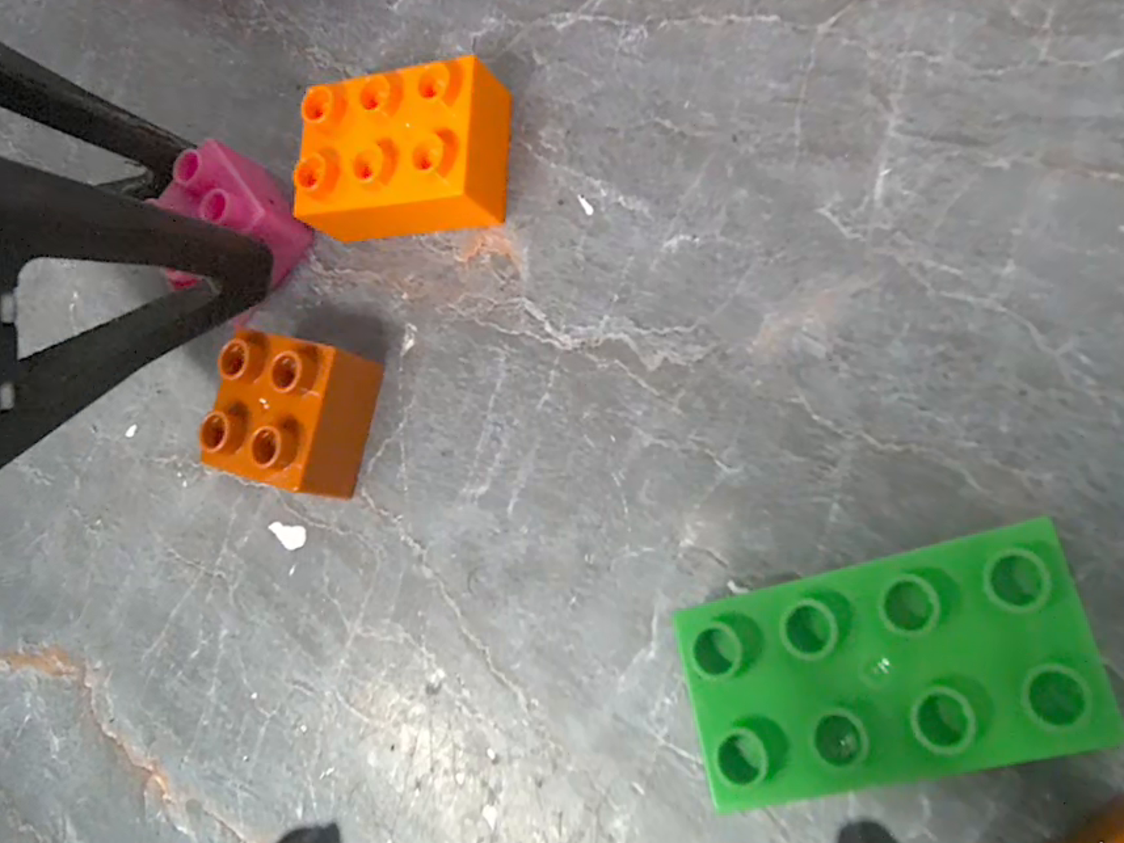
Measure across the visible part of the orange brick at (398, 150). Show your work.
Real size: about 5.0 cm
Opposite edges: (298, 160), (511, 139)
Apparent size = sqrt((511 - 298)^2 + (160 - 139)^2) = 214 px
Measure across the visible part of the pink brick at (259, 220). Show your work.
Real size: about 4.3 cm
Opposite edges: (176, 162), (305, 253)
Apparent size = sqrt((305 - 176)^2 + (253 - 162)^2) = 158 px
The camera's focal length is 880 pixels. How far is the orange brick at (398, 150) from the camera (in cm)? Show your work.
Distance = focal length * real size / apparent size = 880 * 5.0 / 214 = 20.6 cm
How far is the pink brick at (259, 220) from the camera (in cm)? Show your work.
Distance = focal length * real size / apparent size = 880 * 4.3 / 158 = 23.9 cm
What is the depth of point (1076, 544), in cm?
15.1
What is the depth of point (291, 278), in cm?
23.4
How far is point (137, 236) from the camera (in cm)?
18.6
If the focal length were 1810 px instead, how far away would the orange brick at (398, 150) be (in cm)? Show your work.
Distance = focal length * real size / apparent size = 1810 * 5.0 / 214 = 42.3 cm
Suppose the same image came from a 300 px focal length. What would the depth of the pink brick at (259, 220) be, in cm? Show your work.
Distance = focal length * real size / apparent size = 300 * 4.3 / 158 = 8.2 cm
